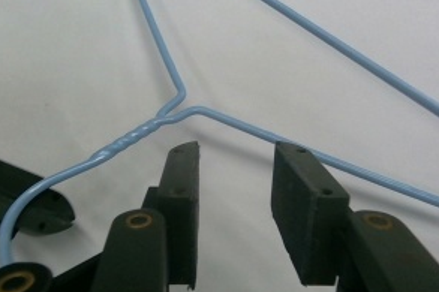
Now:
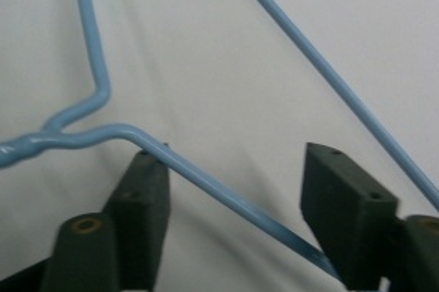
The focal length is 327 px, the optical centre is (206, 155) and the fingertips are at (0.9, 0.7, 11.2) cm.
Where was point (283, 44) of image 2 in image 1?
[297, 29]
